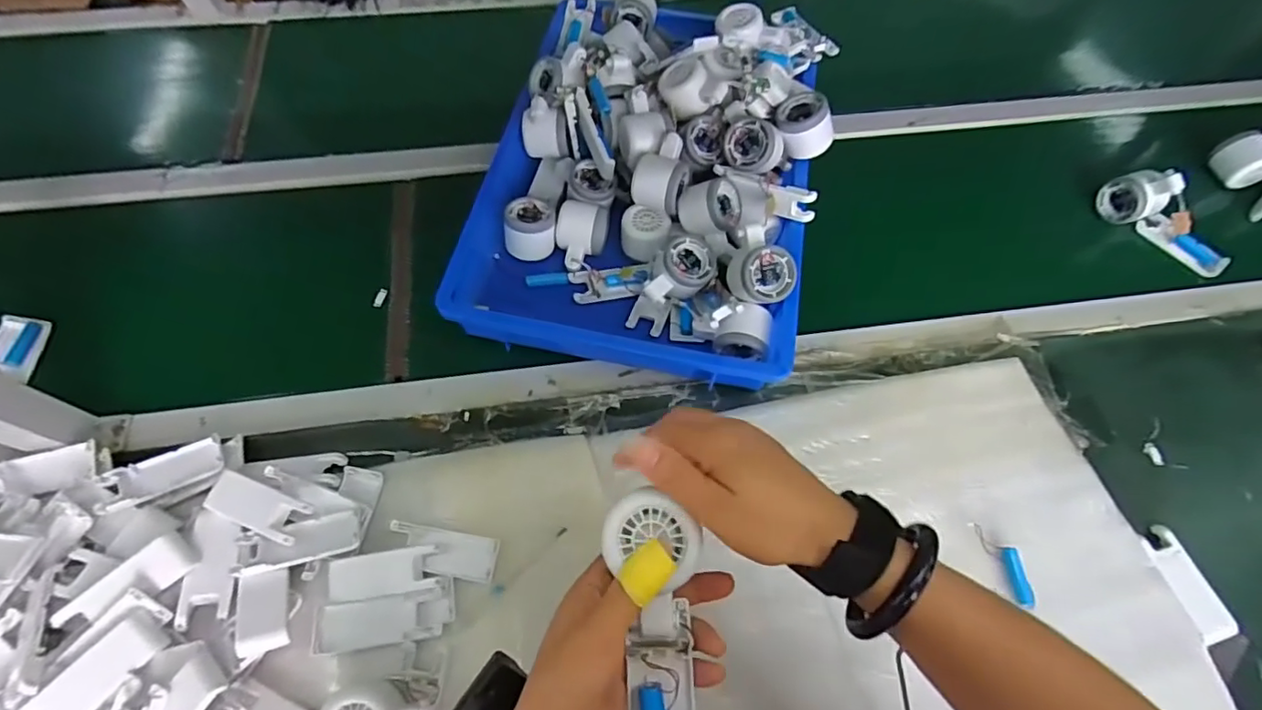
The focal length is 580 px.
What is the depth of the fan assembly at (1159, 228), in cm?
73.0
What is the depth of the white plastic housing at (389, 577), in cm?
52.1
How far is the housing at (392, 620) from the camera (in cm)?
50.5
